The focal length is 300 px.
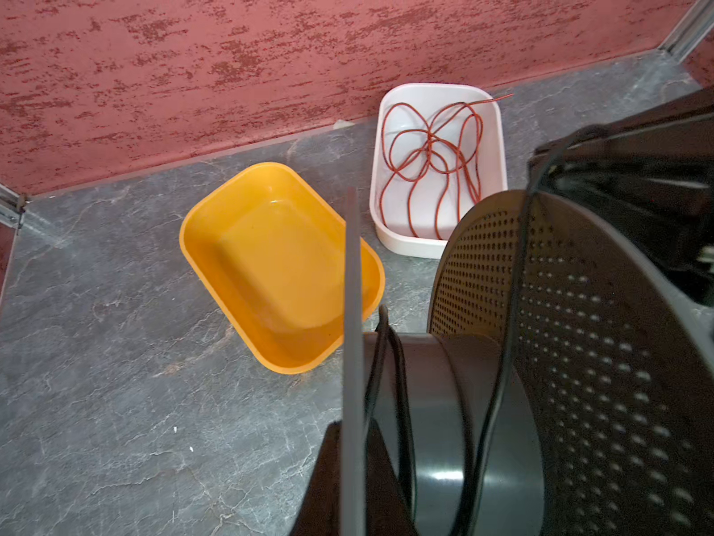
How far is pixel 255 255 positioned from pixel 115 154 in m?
0.30

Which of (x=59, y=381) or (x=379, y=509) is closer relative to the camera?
(x=379, y=509)

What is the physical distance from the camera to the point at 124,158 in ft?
1.59

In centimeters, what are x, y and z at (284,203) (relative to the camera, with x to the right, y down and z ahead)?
(-10.6, -8.9, 44.1)

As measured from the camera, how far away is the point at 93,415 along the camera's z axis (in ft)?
1.14

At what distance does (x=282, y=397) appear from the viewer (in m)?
0.35

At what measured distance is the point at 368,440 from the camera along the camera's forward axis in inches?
3.27

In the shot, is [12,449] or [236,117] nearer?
[12,449]

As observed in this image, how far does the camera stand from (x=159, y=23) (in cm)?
34.4

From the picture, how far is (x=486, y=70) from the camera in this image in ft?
1.69

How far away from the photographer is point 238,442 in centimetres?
33.4

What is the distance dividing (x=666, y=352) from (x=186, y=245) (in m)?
0.40

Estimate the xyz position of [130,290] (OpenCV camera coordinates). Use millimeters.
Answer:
(-311, 28, 407)

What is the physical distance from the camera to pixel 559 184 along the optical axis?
0.14 meters

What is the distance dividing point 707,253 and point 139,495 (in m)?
0.47

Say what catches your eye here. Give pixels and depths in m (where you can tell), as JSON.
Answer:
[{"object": "black cable", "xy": [514, 299]}, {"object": "yellow tray", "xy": [193, 250], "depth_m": 0.363}]

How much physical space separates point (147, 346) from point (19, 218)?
0.35m

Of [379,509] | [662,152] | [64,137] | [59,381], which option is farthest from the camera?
[64,137]
